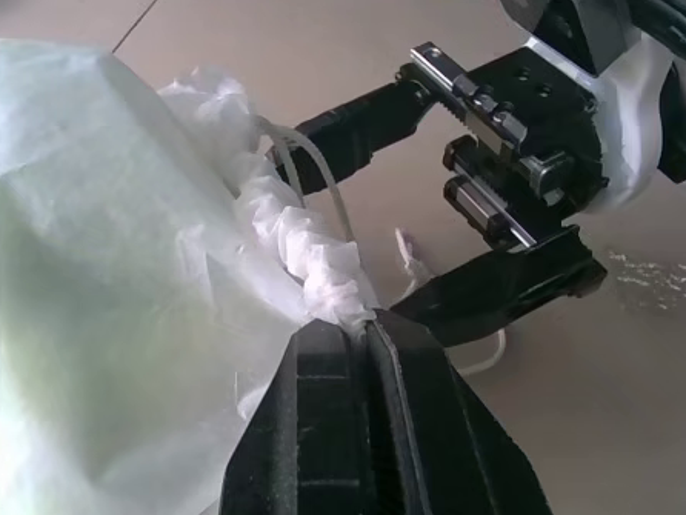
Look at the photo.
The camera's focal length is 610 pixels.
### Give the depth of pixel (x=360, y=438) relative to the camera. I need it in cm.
I'd estimate 6.4 centimeters.

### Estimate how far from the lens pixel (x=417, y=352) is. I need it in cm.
Close to 7.8 centimeters.

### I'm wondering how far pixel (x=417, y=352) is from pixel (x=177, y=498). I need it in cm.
They're about 4.3 centimeters apart.

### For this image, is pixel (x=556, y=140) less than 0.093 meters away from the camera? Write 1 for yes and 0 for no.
0

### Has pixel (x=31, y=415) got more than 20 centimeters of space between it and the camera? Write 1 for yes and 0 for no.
0

